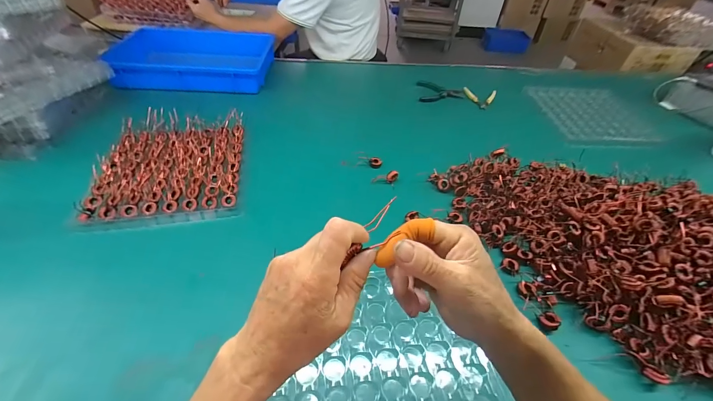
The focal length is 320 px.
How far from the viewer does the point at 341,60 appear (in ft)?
3.85

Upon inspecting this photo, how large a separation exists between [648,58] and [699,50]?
15.6 centimetres

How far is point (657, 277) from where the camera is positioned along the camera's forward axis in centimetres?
43.9

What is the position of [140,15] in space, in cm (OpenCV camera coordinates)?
(-77.3, -66.4, 112.9)

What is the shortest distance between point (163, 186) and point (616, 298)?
76.0cm

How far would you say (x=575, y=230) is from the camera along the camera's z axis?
20.12 inches

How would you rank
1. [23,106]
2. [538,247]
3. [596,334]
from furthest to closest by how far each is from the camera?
[23,106]
[538,247]
[596,334]

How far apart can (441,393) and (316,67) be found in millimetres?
1111

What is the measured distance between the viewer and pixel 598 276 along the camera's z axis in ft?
1.45

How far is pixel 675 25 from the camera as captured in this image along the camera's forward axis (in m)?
1.19

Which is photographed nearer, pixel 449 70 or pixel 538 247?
pixel 538 247

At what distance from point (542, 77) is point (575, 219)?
0.73 m

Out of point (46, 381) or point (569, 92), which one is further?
point (569, 92)

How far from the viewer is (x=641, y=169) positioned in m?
0.67

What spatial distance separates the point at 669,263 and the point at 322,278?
0.54 m

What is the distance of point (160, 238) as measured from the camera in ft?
1.74

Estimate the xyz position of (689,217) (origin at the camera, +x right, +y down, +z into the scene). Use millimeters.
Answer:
(522, 27, 493)

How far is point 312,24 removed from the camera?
1.03 m

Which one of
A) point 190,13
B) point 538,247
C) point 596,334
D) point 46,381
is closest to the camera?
point 46,381

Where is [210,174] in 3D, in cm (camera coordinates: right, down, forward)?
(-29.0, -5.2, 62.4)

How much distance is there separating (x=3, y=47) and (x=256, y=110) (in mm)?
533

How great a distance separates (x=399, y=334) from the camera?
430 mm

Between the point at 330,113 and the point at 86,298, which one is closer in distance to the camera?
the point at 86,298
